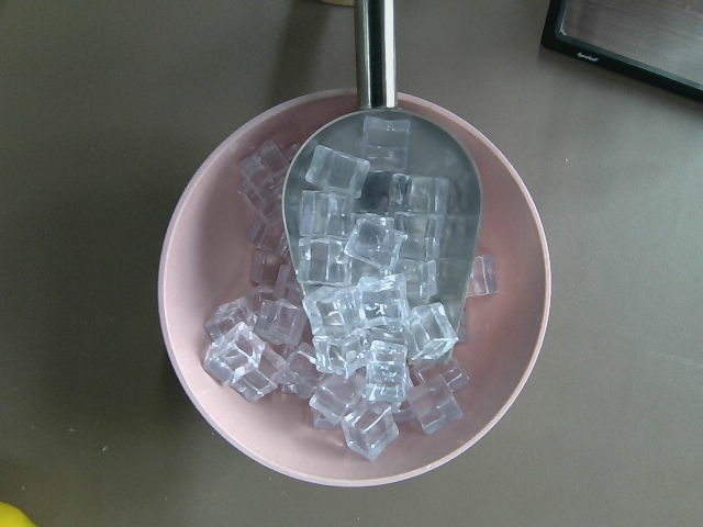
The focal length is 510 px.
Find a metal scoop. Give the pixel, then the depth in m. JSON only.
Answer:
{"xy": [379, 45], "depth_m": 0.225}

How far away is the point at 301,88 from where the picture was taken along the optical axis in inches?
13.44

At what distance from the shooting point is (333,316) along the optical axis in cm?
26.5

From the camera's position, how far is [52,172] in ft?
1.040

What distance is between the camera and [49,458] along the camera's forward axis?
32.2 cm

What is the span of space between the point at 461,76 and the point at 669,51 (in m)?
0.165

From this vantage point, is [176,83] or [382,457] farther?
[176,83]

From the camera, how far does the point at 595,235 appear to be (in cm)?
38.3

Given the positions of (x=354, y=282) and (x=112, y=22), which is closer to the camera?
(x=354, y=282)

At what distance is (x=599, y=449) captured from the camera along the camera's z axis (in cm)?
38.9

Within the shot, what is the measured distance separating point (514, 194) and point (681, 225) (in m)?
0.208

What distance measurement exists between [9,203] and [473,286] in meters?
0.292

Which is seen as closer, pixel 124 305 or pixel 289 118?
pixel 289 118

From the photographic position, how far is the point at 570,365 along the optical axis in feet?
1.255

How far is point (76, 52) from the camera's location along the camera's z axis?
31.7cm

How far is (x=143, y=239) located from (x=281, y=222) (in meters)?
0.097

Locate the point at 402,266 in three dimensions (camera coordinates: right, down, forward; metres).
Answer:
(0.026, 0.002, 0.267)

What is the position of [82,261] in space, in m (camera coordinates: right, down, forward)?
(-0.171, 0.000, 0.322)
